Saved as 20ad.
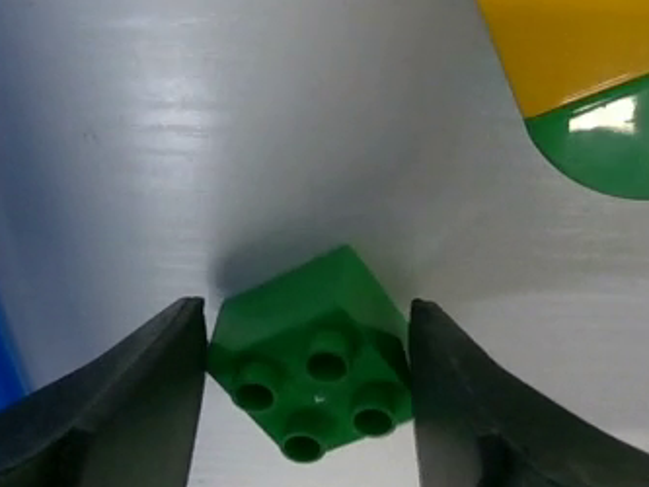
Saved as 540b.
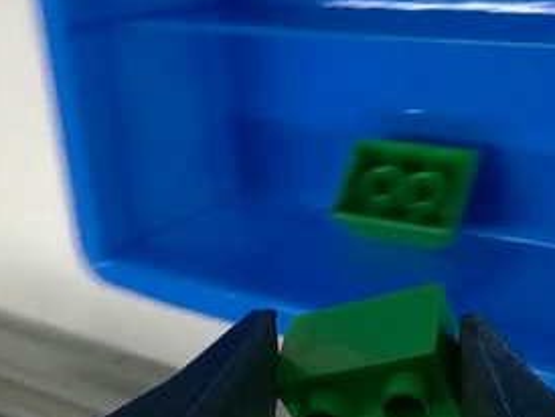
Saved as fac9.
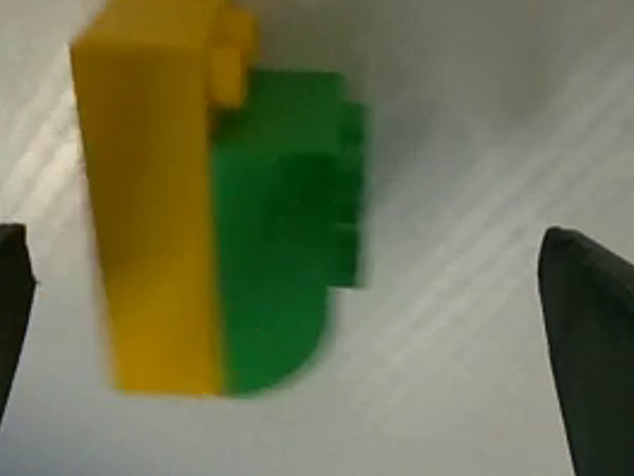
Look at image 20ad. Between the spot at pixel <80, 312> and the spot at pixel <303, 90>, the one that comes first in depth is the spot at pixel <303, 90>.
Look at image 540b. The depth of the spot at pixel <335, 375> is 5.3 inches.
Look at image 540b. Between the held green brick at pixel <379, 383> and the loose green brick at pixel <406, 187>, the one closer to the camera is the held green brick.
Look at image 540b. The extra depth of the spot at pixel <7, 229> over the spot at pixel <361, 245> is 7.2 inches.
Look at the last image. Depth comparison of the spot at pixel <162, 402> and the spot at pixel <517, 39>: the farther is the spot at pixel <162, 402>.
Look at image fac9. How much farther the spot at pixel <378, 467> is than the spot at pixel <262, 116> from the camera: 2.7 inches.
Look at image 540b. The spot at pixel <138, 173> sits 11.9 inches from the camera.
